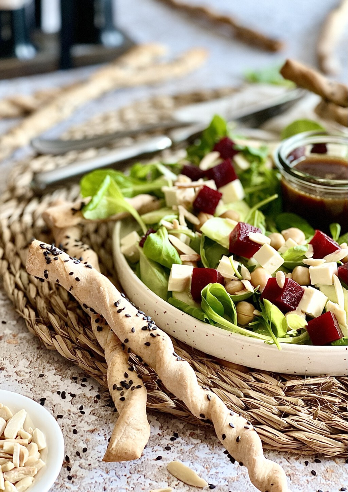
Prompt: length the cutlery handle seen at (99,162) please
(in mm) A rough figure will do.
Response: Lengthwise, the cutlery handle seen at (99,162) comes in at around 92 mm.

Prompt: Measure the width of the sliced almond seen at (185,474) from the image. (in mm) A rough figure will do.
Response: The sliced almond seen at (185,474) is roughly 7 mm across.

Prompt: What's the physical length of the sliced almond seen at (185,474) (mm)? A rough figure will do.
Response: The actual length of the sliced almond seen at (185,474) is close to 19 mm.

